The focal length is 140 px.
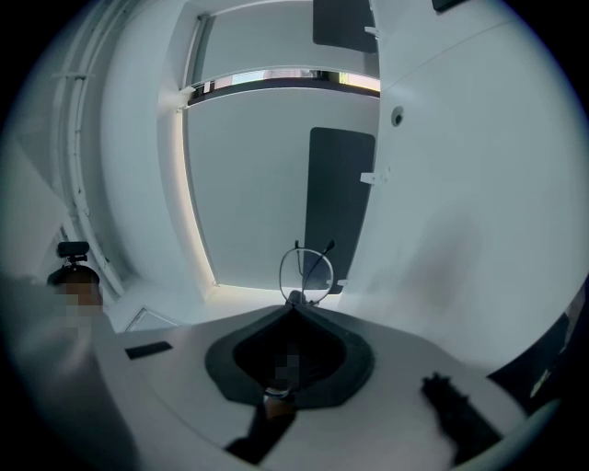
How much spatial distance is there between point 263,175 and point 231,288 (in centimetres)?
88.3

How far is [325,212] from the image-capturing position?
52.8 cm

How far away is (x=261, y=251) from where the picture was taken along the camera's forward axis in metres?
0.837

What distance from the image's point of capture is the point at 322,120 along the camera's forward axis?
18.59 inches

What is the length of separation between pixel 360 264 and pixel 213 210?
2.688ft

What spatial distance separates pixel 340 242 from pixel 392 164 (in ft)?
1.187

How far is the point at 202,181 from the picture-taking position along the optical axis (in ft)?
2.134

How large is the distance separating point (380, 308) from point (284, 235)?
568 millimetres

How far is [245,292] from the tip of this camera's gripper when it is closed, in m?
1.049

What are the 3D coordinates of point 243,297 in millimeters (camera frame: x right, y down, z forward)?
(-407, 481, 960)

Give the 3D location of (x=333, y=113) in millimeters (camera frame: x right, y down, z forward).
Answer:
(148, -490, 450)

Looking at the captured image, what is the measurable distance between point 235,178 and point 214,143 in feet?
0.710

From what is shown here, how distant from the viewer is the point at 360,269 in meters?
0.555

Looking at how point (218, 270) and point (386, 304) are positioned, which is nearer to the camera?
point (386, 304)

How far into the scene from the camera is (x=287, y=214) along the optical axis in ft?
2.327

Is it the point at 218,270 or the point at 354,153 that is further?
the point at 218,270

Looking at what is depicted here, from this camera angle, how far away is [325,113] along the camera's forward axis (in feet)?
1.502

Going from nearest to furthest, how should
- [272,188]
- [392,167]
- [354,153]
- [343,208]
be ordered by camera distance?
[392,167] → [354,153] → [343,208] → [272,188]

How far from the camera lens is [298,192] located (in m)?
0.651

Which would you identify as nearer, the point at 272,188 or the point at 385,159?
the point at 385,159

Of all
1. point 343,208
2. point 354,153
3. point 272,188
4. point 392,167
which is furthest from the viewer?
point 272,188

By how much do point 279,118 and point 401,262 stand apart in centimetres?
69.6

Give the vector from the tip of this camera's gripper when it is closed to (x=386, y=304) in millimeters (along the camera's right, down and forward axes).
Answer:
(270, 152, 234)

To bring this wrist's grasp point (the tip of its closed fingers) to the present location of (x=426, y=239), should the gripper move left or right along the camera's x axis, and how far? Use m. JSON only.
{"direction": "right", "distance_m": 0.277}

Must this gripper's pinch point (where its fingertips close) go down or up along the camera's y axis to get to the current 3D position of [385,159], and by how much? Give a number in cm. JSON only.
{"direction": "up", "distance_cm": 29.4}

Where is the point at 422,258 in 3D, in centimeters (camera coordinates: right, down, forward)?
(26.8, 5.3, 23.5)

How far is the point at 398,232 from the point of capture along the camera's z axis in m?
0.326
